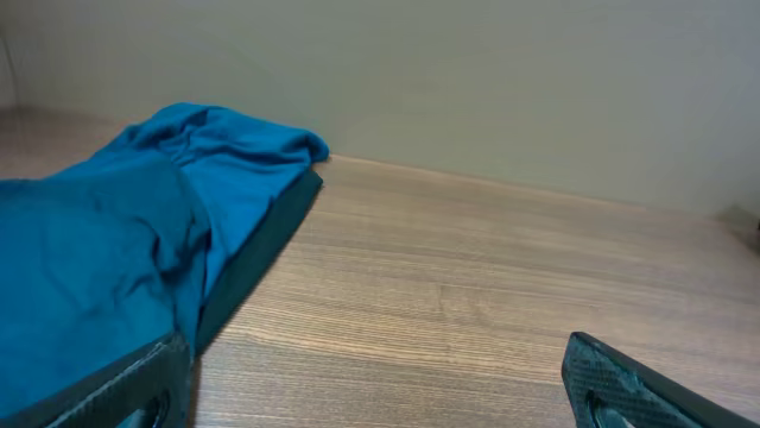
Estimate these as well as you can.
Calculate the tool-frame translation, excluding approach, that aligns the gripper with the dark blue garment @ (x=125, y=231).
It's 0.204 m left and 0.073 m down.
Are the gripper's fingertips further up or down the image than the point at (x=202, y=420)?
The gripper's fingertips are further up in the image.
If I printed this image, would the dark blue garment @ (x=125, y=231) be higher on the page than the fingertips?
Yes.
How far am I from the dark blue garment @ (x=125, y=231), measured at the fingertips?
Looks like 0.292 m.
